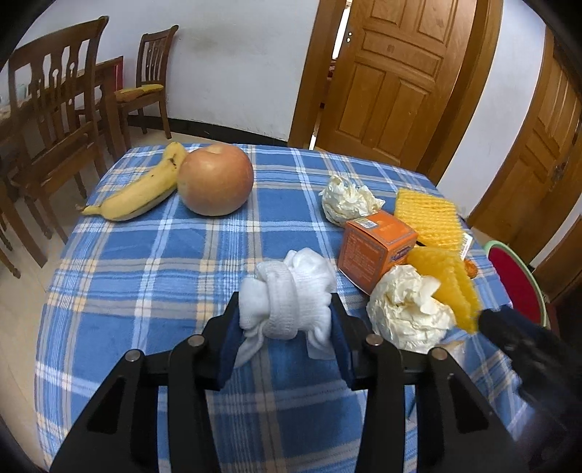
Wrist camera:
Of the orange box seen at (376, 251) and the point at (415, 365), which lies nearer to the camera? the point at (415, 365)
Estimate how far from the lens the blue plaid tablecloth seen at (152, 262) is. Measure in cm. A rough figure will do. 16 cm
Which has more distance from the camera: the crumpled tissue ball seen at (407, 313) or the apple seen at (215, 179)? the apple
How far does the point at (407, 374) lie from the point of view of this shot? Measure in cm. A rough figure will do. 6 cm
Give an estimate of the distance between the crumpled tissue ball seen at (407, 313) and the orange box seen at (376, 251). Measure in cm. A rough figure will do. 5 cm
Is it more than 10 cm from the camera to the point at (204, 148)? yep
